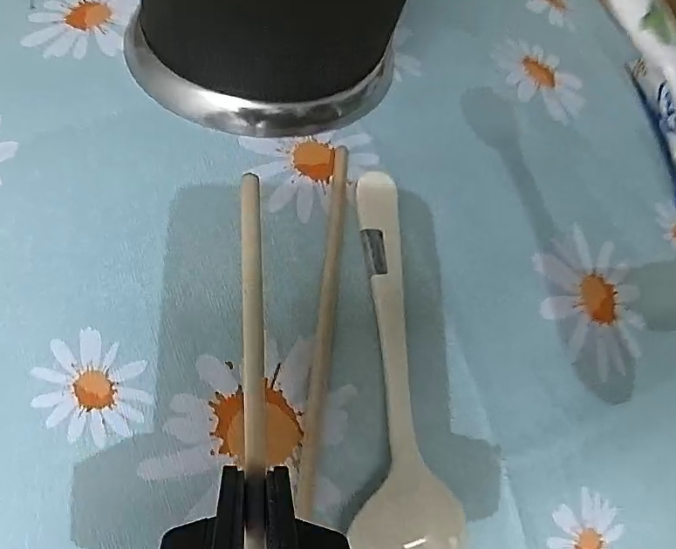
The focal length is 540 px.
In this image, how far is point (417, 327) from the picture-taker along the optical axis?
0.19 m

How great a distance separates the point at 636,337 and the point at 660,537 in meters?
0.09

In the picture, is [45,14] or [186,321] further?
[45,14]

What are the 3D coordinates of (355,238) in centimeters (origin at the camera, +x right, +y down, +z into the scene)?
(0.6, -1.3, 19.6)

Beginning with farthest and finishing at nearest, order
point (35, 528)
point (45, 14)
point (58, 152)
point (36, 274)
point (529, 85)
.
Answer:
point (529, 85)
point (45, 14)
point (58, 152)
point (36, 274)
point (35, 528)

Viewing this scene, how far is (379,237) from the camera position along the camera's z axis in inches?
7.64

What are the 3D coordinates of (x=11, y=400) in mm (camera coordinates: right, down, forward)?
(-101, 37, 142)

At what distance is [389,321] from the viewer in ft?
0.60

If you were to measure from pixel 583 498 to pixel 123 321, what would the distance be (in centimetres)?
17.9

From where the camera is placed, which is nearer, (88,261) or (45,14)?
(88,261)

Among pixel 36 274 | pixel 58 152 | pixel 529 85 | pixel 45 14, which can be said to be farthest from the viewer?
pixel 529 85

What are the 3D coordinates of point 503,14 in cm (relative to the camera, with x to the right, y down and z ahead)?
(10.5, -16.0, 29.2)

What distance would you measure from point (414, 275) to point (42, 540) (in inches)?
6.07

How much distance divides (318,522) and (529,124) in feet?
0.68

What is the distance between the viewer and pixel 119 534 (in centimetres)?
13.5

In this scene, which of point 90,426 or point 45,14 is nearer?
point 90,426

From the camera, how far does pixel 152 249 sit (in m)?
0.17

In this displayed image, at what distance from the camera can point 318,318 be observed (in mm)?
180

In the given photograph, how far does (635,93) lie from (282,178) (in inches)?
10.00

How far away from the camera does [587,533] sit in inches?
6.82

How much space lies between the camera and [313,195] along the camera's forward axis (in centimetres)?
19.9

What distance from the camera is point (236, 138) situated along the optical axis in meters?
0.20

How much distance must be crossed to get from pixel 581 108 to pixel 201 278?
228mm
